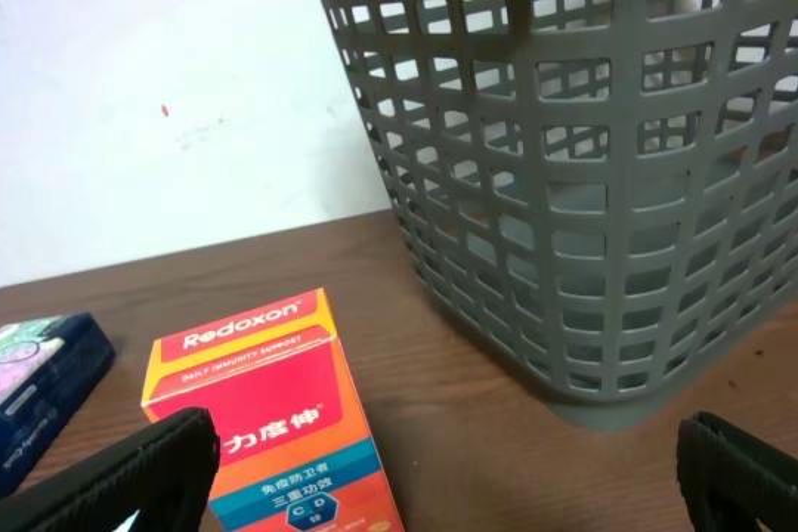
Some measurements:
**Gust hitting the basket @ <551, 105> on its centre-facing side: would it move right or left in the photo?**
Right.

**Which side of the basket @ <551, 105> do I nudge, right or left, so it ends up farther from the middle of the image?**
Left.

